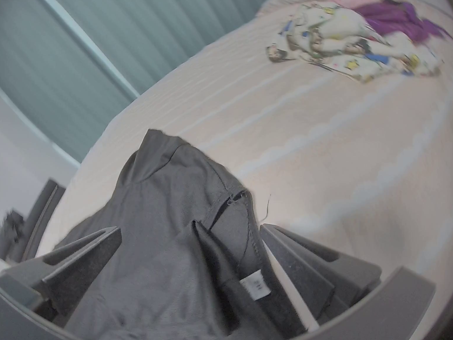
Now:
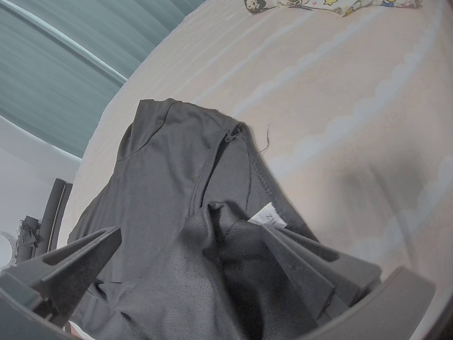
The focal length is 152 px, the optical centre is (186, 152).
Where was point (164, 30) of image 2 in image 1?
[181, 52]
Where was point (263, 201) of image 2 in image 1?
[253, 267]
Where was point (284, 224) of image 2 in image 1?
[268, 291]
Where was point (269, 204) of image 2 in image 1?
[258, 272]
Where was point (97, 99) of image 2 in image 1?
[106, 109]
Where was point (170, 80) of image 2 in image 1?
[181, 114]
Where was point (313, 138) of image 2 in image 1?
[310, 217]
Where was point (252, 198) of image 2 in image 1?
[244, 263]
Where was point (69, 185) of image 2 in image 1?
[61, 189]
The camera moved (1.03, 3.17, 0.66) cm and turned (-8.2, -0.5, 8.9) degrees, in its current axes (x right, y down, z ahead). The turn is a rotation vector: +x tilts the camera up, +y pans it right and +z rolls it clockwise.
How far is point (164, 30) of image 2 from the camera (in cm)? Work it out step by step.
Match in image 1: (181, 52)
Lens distortion: too large to triangulate
Estimated depth ~ 111.4 cm
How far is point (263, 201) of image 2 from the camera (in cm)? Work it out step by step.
Match in image 1: (253, 267)
Lens distortion: too large to triangulate
Estimated depth ~ 10.0 cm
